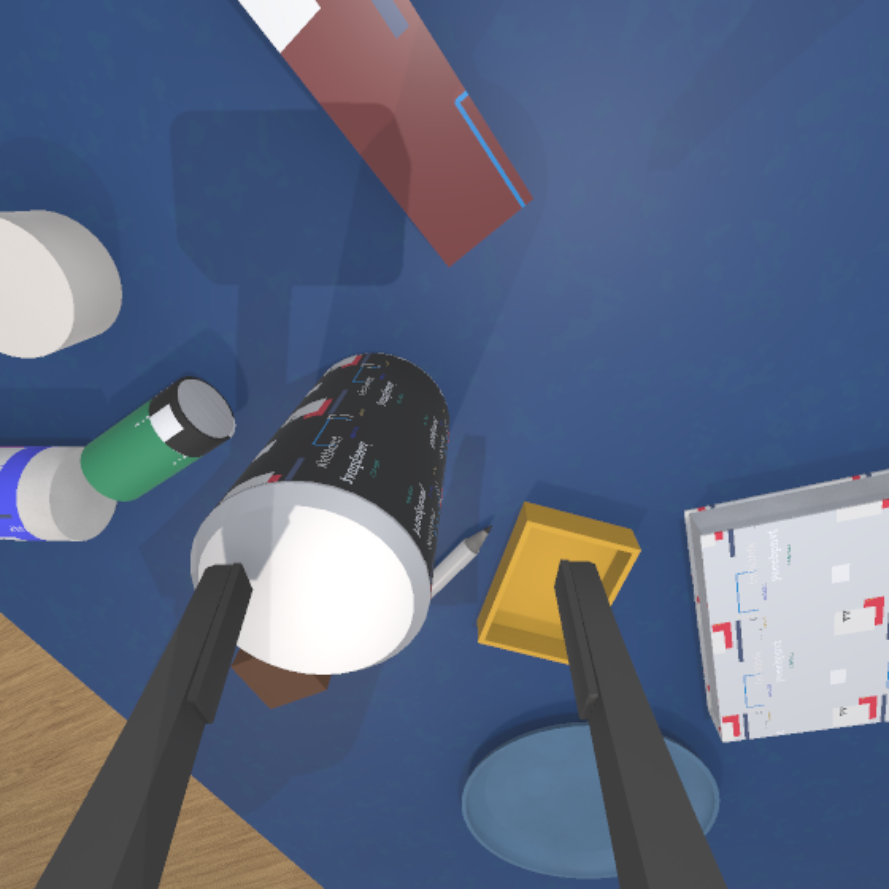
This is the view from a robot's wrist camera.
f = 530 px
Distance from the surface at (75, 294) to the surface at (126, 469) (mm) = 74
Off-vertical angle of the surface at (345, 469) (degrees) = 0
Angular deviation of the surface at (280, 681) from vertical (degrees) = 90
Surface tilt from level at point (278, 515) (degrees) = 0
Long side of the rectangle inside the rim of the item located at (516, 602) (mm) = 76
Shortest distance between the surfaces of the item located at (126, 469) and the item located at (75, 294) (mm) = 35
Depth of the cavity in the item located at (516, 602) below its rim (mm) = 14
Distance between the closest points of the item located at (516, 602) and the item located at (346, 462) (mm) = 50
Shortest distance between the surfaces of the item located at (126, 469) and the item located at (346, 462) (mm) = 33
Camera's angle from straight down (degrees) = 26
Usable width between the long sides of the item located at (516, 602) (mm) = 51
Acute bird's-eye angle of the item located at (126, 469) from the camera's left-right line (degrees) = 33
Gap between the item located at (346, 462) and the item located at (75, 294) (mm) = 91
